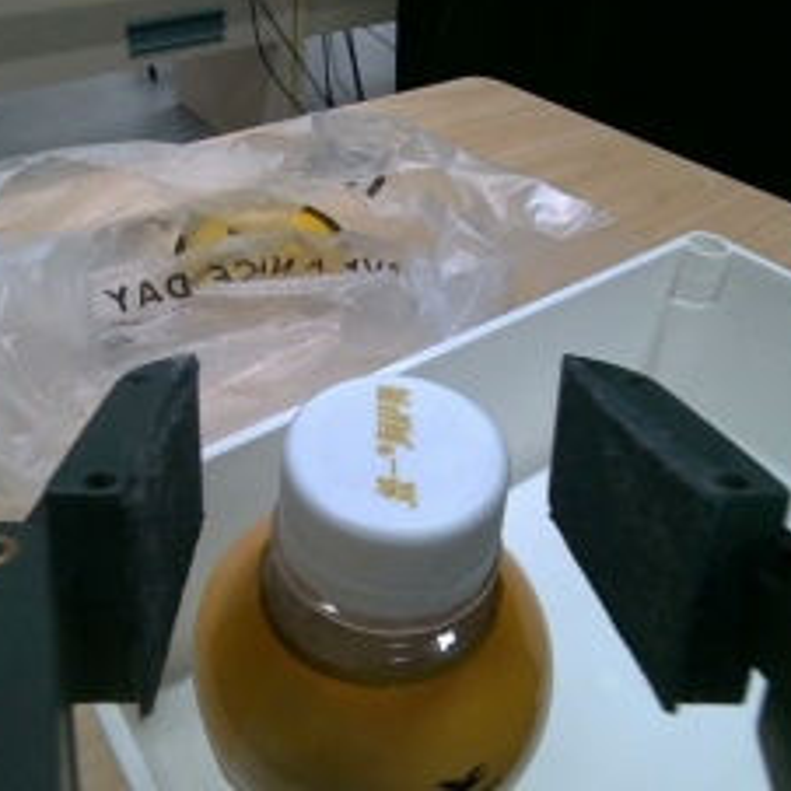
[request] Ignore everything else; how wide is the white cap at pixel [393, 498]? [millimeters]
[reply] 24 mm
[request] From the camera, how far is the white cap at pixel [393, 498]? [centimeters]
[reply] 8.0 cm
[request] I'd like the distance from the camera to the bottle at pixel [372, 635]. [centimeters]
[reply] 8.3 cm
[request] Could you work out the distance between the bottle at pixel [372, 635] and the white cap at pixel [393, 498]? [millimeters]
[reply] 16 mm
